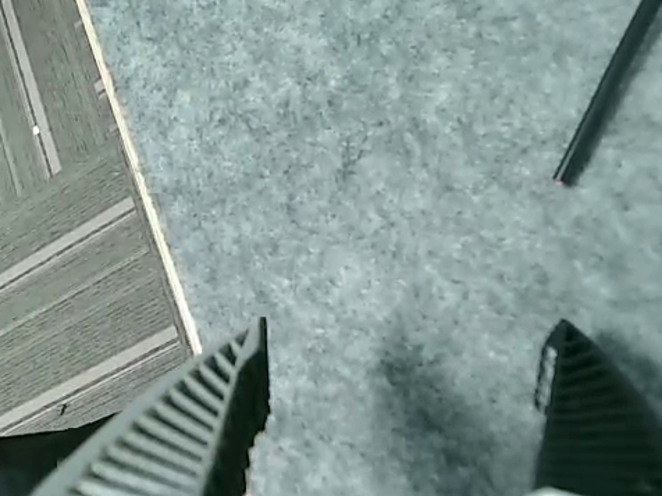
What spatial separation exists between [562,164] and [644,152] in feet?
0.06

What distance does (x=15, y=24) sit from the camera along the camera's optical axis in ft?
4.04

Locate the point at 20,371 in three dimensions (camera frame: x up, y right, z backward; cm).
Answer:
(-21.3, -53.5, -109.3)

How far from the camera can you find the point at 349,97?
0.16 meters

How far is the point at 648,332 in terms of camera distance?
5.07 inches

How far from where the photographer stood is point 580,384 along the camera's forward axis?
0.340 feet

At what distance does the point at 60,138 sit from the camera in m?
1.15

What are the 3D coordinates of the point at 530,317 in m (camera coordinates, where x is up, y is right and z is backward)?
(-0.015, 0.043, -0.137)

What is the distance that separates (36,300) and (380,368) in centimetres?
109.2

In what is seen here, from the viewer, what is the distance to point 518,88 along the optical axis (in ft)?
0.47

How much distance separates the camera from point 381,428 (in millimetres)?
144

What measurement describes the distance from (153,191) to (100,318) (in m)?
0.95

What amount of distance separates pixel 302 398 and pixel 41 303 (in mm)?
1072

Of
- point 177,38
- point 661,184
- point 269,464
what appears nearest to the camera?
point 661,184

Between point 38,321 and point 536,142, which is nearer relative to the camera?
point 536,142

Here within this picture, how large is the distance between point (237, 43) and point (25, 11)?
127.1 centimetres

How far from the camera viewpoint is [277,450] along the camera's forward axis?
152 mm

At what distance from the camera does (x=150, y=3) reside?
184 mm

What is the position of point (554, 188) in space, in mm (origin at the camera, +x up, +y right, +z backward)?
(13, 49, -139)

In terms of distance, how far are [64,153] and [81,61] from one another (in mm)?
178

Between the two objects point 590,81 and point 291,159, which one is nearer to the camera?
point 590,81

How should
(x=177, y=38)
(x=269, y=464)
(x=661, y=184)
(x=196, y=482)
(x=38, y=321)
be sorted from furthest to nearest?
(x=38, y=321)
(x=177, y=38)
(x=269, y=464)
(x=661, y=184)
(x=196, y=482)

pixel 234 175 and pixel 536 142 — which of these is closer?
pixel 536 142
